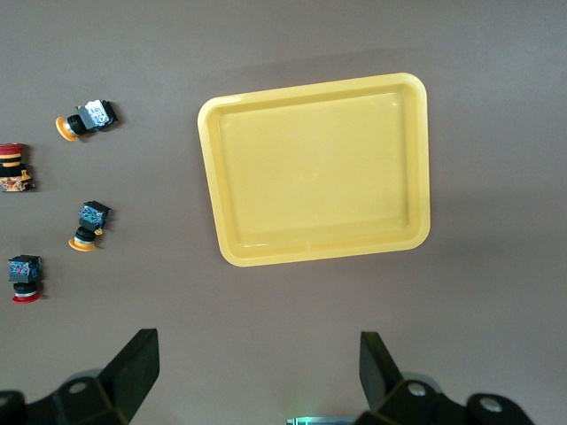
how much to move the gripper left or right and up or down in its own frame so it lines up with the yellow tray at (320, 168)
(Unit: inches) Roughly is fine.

3 in right; 3 in up

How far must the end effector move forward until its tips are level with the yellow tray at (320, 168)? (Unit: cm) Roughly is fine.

roughly 39 cm

